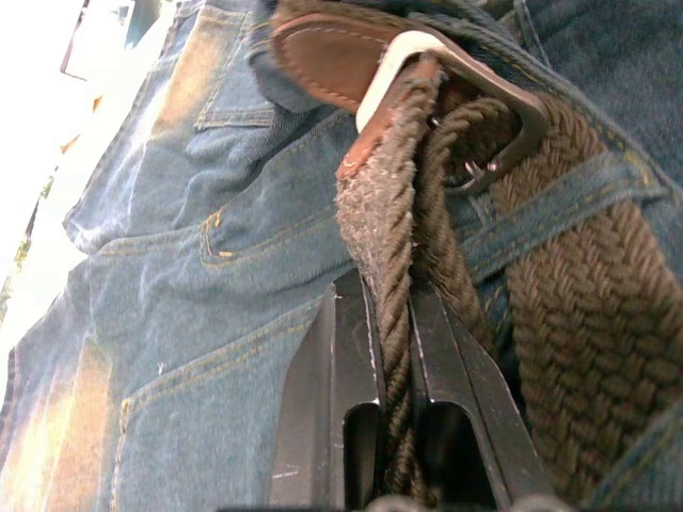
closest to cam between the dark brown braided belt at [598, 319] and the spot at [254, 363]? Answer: The dark brown braided belt at [598, 319].
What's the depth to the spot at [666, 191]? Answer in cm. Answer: 9.0 centimeters.
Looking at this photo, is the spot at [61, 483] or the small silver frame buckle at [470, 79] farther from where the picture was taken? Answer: The spot at [61, 483].
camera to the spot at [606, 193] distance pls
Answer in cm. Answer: 9.1 centimeters.
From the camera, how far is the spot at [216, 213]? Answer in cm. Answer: 21.8 centimeters.
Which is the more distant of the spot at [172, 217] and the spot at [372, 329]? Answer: The spot at [172, 217].
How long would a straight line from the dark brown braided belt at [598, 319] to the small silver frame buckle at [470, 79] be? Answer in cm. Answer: 5.6 centimeters.
